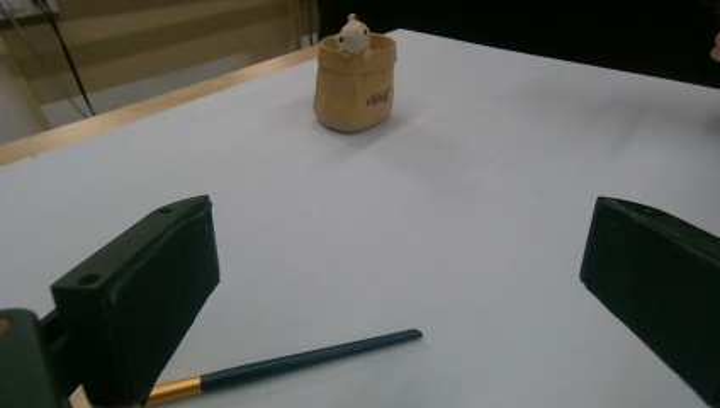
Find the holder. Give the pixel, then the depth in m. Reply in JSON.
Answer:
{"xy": [355, 82], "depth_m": 0.340}

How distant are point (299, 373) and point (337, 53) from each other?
0.264 m

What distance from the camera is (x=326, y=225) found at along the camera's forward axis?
268mm

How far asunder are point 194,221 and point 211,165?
270 mm

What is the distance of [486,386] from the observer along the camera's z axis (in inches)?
7.00

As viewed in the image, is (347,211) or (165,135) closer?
(347,211)

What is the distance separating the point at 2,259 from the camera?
9.59 inches

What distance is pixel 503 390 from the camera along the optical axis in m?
0.177

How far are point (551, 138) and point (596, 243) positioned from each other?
0.320 metres

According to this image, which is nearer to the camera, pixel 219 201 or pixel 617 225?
pixel 617 225

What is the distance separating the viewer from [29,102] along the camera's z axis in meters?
1.242

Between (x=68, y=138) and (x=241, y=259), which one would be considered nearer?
(x=241, y=259)

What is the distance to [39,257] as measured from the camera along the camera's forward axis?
24.4cm

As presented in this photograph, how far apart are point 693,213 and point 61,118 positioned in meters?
1.731

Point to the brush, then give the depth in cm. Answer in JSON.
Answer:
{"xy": [291, 364], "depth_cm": 18.1}

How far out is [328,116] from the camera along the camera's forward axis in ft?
1.202

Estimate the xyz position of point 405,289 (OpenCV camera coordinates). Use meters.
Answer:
(0.027, 0.052, 0.223)

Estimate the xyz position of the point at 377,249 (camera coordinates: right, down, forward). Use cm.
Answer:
(1.2, 3.0, 25.0)

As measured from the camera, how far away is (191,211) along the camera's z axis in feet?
0.265
